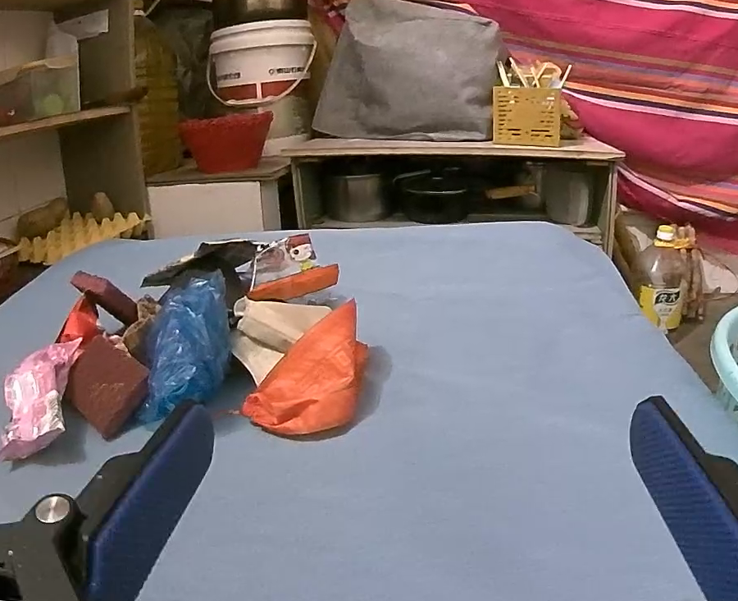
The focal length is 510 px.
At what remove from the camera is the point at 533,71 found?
1041 millimetres

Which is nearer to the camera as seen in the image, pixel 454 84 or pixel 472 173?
pixel 454 84

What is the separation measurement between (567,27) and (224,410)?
4.518 feet

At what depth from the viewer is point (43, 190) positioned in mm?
1048

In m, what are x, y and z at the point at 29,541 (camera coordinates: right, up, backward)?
(-0.053, -0.038, -0.059)

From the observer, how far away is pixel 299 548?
0.731ft

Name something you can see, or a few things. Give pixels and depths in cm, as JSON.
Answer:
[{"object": "blue tabletop", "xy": [499, 332], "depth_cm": 40.5}]

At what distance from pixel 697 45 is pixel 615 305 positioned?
1261 millimetres

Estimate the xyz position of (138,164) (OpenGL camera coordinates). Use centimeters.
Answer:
(-54.4, 30.4, -106.6)

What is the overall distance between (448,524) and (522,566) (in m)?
0.044

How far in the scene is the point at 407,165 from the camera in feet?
4.061

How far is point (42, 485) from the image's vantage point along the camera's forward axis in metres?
0.253

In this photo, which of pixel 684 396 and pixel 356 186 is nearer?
pixel 684 396

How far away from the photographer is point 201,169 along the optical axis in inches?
44.48

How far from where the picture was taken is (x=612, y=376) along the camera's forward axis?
328mm

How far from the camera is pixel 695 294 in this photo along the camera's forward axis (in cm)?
132.8

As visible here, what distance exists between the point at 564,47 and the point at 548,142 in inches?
17.88

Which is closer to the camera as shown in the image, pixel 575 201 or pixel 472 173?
pixel 575 201
